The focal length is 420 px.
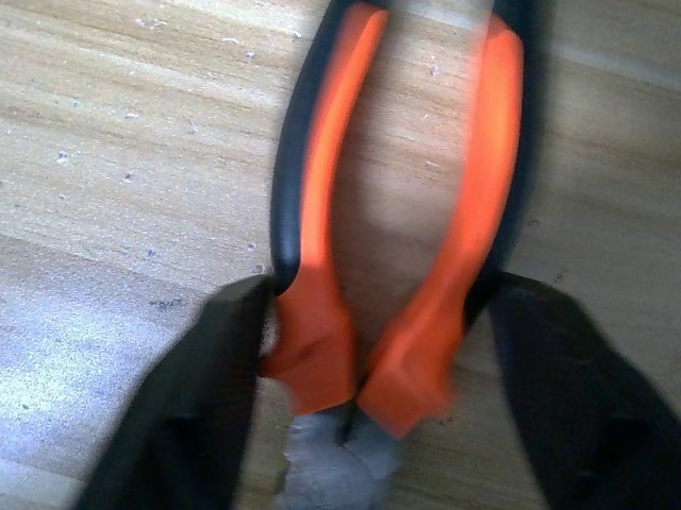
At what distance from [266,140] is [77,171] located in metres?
0.049

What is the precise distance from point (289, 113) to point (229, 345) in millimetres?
52

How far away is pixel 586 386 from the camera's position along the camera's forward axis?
0.213 ft

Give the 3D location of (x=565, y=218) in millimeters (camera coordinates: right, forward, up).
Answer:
(56, 100, 9)

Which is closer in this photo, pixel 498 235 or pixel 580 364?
pixel 580 364

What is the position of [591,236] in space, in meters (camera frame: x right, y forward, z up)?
(0.062, 0.101, 0.004)

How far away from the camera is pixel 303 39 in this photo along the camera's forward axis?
0.102m

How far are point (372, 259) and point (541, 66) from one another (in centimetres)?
6.0

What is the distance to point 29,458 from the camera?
108 mm

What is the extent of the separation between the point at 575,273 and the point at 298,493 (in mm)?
83

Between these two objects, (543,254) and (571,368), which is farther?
(543,254)

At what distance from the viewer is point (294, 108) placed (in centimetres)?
9.1

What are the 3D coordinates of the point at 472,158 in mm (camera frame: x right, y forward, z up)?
(32, 96, 22)

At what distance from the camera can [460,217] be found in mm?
94

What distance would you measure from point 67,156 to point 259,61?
55 millimetres

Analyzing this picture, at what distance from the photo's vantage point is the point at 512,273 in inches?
3.97

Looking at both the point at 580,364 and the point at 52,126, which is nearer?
the point at 580,364

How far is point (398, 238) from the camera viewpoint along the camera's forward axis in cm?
10.2

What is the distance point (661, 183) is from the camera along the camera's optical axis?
0.334 ft

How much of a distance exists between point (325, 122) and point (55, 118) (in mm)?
71

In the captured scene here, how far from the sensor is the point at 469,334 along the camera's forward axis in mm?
102
